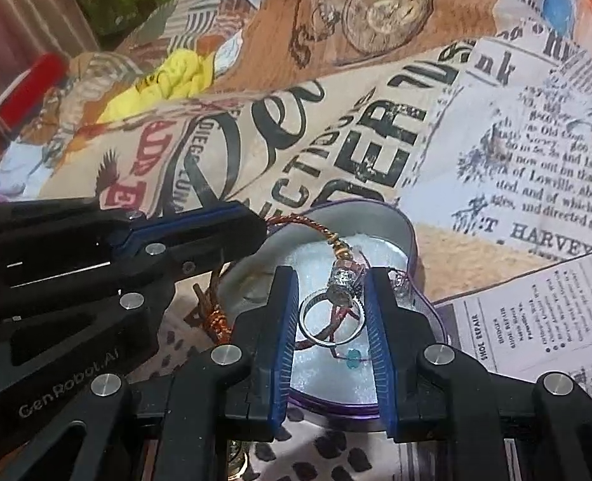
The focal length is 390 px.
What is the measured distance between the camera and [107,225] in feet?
0.469

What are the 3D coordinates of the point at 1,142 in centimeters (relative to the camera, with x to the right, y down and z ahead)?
(-133.2, -37.3, 135.5)

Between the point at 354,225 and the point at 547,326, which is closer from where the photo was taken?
the point at 547,326

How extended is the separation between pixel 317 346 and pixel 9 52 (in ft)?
6.276

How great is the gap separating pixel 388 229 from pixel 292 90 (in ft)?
0.646

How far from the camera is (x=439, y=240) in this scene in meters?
0.197

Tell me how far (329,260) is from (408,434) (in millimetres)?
117

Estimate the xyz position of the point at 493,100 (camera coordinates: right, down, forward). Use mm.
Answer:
(134, -93, 231)

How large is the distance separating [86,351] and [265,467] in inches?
3.72

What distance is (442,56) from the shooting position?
0.313 m

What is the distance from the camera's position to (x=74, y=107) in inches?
30.57

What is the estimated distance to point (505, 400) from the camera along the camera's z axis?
0.068m

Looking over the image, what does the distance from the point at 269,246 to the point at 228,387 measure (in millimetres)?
110

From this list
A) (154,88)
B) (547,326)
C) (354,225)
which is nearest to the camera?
(547,326)

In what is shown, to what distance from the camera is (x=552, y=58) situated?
0.890 feet

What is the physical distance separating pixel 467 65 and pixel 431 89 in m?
0.053

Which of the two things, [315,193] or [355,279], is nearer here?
[355,279]

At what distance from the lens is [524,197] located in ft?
0.632

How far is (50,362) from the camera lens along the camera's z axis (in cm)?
7.7

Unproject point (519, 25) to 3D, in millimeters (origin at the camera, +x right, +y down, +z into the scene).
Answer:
(229, -213, 309)

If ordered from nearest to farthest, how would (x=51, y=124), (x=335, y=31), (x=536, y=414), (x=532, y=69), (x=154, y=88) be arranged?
(x=536, y=414) → (x=532, y=69) → (x=335, y=31) → (x=154, y=88) → (x=51, y=124)

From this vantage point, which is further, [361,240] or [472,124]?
[472,124]

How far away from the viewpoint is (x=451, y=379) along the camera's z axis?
0.073m
